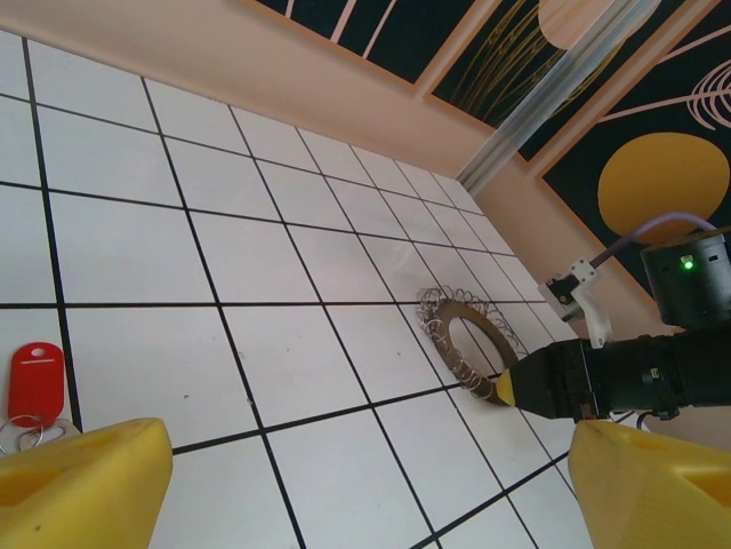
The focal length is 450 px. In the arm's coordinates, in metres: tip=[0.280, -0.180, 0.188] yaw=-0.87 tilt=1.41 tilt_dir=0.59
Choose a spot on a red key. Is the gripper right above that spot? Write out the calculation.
Red key: pixel (37, 383)
Going straight down, the gripper lands: below the picture
Offset right in the picture: about -0.083 m
Offset up in the picture: about 0.092 m
Picture right, in the arm's axes = (cos(yaw), sin(yaw)) = (cos(-0.87), sin(-0.87)) = (0.645, -0.764)
Picture up, in the arm's axes = (-sin(yaw), cos(yaw)) = (0.764, 0.645)
Move = offset right * picture right + offset up * picture up = -0.083 * (0.645, -0.764) + 0.092 * (0.764, 0.645) = (0.017, 0.123) m
Target = tip + move = (0.280, -0.180) + (0.017, 0.123) = (0.297, -0.057) m
Length of the move = sqrt(0.017^2 + 0.123^2) = 0.124 m
Lined up (within 0.02 m)? 0.124 >= 0.02, so no
